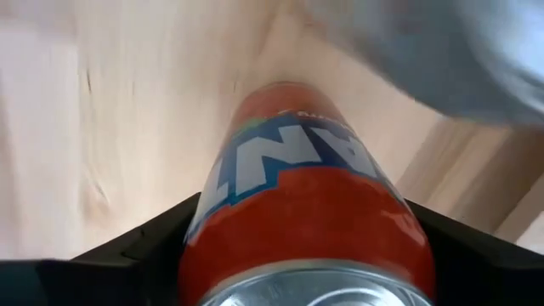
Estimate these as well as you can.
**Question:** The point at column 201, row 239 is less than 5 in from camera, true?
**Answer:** yes

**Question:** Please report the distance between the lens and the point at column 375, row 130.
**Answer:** 6.2 in

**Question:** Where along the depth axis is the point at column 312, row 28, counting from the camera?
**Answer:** 5.3 in

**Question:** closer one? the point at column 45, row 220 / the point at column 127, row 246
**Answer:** the point at column 127, row 246

